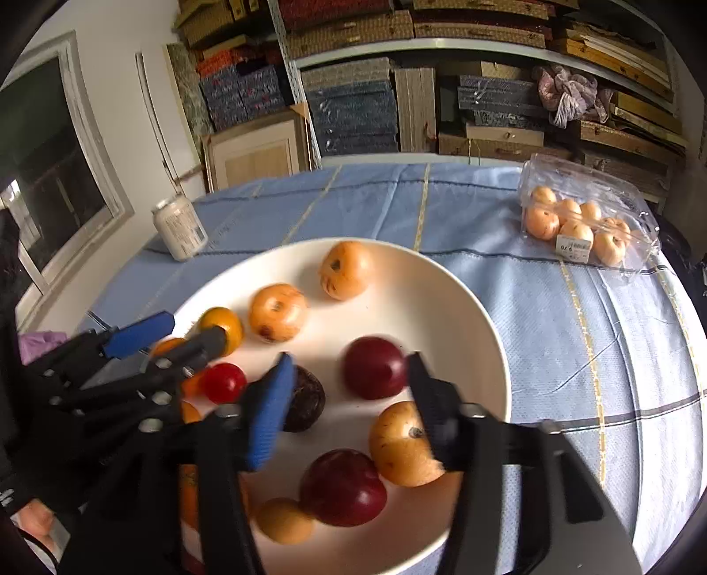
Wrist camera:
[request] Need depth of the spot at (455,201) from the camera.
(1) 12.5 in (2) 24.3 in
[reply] (1)
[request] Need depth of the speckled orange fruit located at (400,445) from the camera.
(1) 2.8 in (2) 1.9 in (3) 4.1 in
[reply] (3)
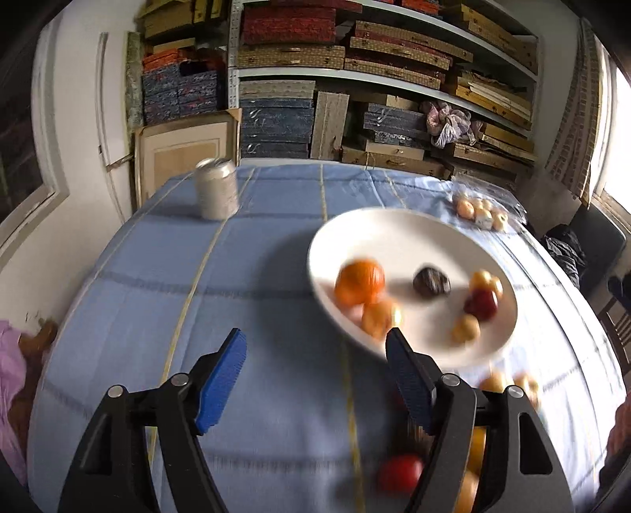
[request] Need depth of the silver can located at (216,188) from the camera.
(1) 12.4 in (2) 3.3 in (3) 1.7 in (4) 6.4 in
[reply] (1)
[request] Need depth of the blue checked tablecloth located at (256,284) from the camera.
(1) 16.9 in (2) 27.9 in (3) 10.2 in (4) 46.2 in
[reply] (3)
